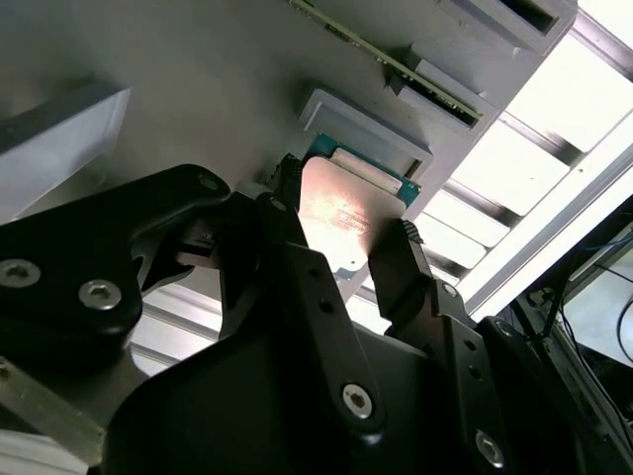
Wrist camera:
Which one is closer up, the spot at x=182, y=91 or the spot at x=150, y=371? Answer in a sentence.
The spot at x=182, y=91 is the nearer one.
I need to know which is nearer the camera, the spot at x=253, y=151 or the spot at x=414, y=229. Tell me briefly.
Should be the spot at x=414, y=229.
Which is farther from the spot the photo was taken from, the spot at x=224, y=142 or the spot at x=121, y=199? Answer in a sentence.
I think the spot at x=224, y=142.
